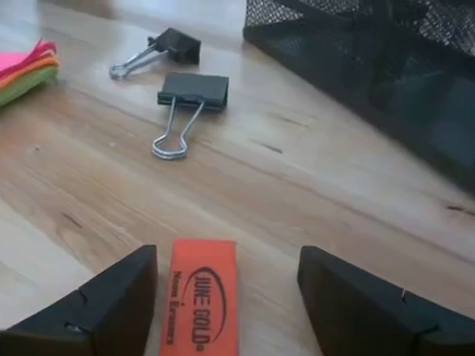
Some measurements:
What about the red eraser at pixel (199, 312), within 2 inches of the jaw tips?

yes

